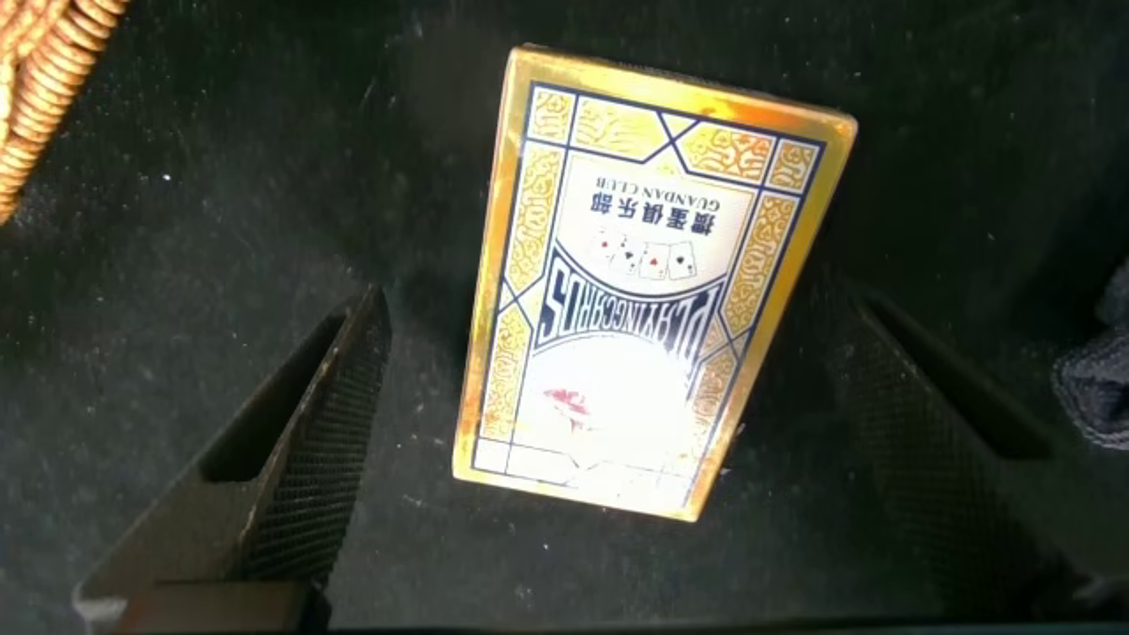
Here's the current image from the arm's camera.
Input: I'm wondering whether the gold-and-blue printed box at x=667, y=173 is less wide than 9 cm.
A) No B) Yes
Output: B
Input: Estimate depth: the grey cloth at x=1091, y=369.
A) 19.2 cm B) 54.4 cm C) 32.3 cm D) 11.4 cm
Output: D
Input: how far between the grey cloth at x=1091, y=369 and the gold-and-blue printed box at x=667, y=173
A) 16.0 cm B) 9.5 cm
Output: B
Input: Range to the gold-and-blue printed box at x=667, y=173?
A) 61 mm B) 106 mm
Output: B
